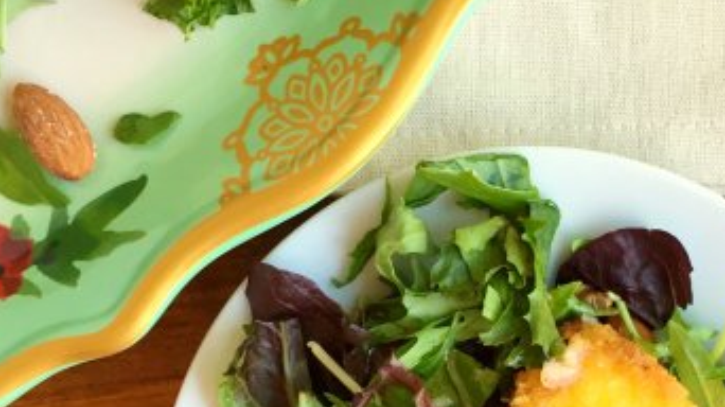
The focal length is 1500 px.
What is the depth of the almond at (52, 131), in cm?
36.1
